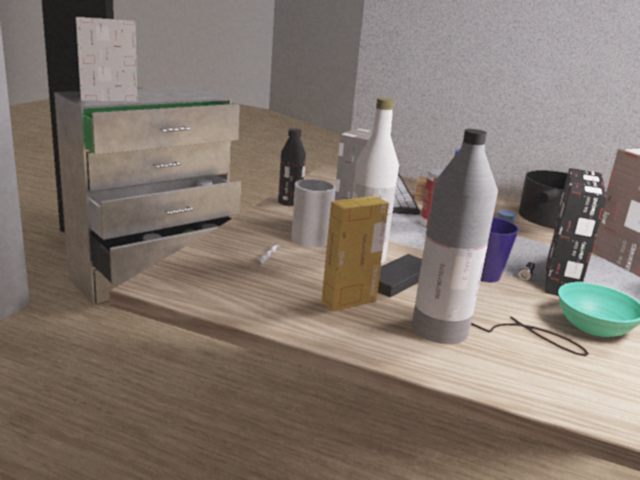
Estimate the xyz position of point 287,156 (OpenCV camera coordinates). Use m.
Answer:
(-0.072, -0.185, 1.393)

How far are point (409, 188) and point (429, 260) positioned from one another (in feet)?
2.484

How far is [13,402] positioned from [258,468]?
0.802 metres

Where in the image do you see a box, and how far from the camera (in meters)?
(354, 252), 0.973 meters

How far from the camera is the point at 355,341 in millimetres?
920

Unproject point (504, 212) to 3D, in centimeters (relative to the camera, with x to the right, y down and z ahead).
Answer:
(42.1, -6.3, 143.3)

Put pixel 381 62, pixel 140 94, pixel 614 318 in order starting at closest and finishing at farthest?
pixel 614 318 → pixel 381 62 → pixel 140 94

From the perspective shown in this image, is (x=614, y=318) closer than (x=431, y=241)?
No

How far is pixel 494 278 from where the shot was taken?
1.143 meters

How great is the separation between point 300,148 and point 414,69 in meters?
0.616

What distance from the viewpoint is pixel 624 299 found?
40.82 inches

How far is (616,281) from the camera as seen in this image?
1.199 meters

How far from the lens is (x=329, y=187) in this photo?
1244 millimetres

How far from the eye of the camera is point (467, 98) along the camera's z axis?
180.3 centimetres

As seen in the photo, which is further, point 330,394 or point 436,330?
point 330,394

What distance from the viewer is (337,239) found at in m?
0.953

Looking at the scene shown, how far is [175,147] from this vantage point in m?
2.499

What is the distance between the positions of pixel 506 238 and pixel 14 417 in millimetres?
1553
